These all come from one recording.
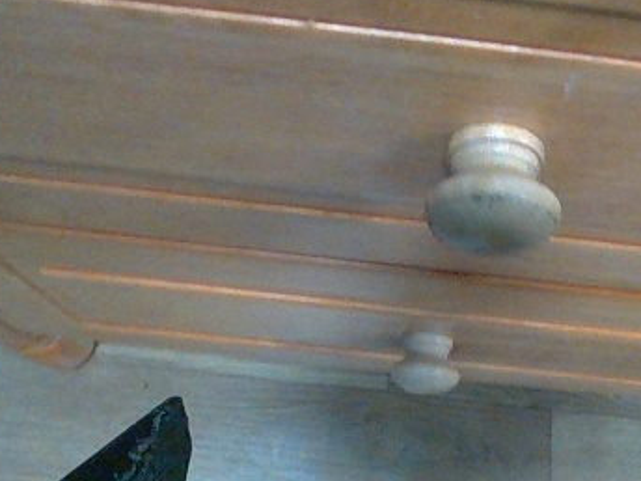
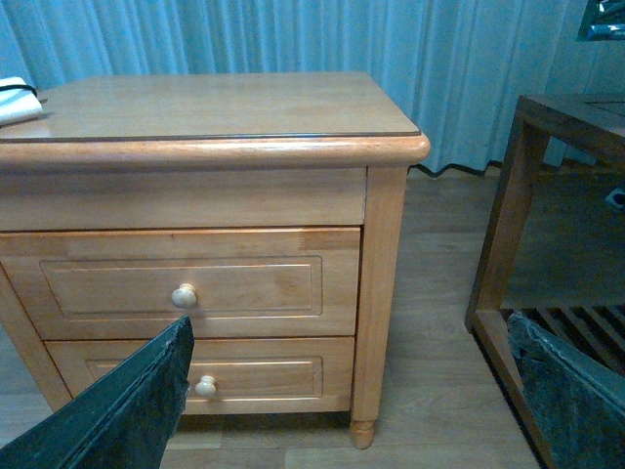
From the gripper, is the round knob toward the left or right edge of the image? left
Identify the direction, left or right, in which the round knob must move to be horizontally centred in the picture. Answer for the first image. left
